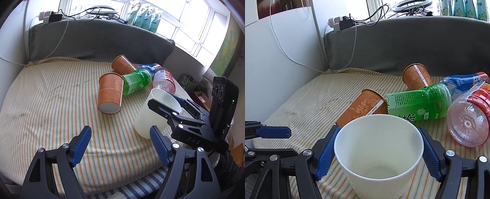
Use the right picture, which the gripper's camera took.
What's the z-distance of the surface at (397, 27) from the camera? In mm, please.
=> Roughly 372 millimeters.
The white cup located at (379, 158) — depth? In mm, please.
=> Roughly 146 millimeters from the viewpoint.
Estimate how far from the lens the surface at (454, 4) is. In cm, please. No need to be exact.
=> Roughly 33 centimeters from the viewpoint.
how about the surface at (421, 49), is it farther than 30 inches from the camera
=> Nope.
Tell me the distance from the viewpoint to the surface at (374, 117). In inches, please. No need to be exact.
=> About 5 inches from the camera.
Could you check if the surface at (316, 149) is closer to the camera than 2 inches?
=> Nope.
